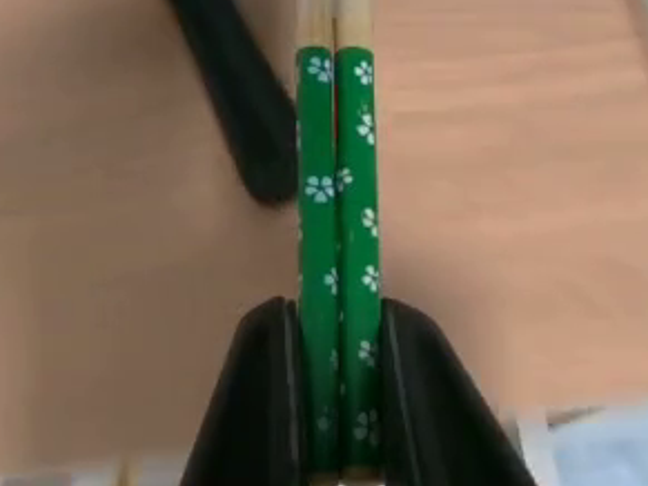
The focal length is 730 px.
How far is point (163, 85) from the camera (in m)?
0.193
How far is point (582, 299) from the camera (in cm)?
17.1
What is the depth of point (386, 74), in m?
0.186
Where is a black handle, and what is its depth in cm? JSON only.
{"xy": [252, 105], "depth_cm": 18.6}
